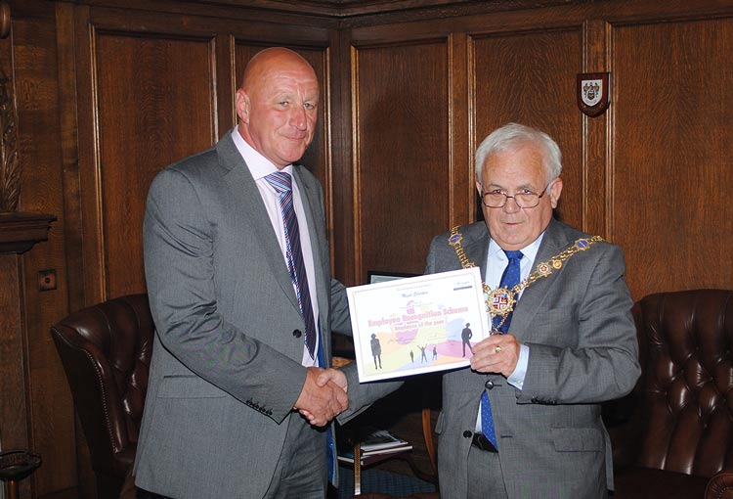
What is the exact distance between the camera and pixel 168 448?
2.49m

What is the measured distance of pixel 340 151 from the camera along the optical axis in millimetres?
5203

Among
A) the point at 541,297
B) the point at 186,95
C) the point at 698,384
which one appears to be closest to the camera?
the point at 541,297

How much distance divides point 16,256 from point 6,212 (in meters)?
0.21

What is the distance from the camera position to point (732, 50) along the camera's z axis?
12.8 ft

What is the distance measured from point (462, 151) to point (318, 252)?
2.21 m

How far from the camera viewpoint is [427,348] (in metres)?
2.38

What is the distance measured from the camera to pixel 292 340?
2.52 m

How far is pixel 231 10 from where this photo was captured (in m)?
4.60

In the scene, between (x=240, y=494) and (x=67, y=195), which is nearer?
(x=240, y=494)

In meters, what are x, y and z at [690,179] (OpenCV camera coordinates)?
(1.53, -0.33, 4.09)

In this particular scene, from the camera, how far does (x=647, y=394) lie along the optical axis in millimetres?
3914

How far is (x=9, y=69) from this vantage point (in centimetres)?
390

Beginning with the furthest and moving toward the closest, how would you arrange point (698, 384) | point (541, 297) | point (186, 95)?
point (186, 95) > point (698, 384) > point (541, 297)

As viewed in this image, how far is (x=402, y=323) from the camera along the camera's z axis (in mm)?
2389

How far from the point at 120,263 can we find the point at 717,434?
2.89 meters

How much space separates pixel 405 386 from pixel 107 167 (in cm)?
207

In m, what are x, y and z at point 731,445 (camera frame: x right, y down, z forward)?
(1.54, 0.83, 3.65)

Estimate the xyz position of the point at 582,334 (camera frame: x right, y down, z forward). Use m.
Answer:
(0.57, 0.22, 2.29)

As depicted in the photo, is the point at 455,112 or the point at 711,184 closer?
the point at 711,184

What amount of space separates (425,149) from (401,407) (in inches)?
59.3

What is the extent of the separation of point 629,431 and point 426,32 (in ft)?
7.83

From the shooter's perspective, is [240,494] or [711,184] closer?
[240,494]
